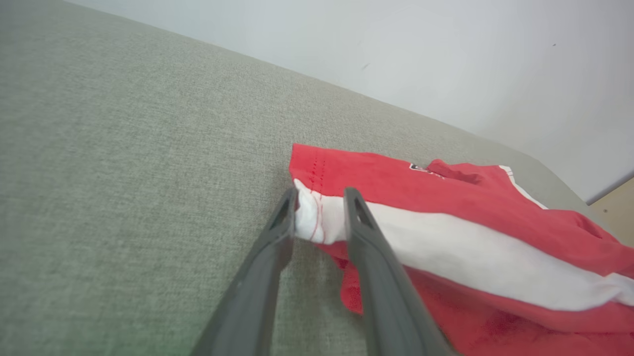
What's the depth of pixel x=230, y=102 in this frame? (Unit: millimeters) Depth: 195 millimeters.
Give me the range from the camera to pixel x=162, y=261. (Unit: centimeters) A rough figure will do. Approximately 10 centimeters.
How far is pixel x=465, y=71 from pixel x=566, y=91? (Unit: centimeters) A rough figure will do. I get 32 centimeters.
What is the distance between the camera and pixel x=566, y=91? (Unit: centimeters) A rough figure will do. I'd estimate 60 centimeters.
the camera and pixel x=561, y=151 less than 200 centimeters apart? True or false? True.
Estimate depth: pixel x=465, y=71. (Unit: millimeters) Roughly 538 millimeters from the viewpoint.
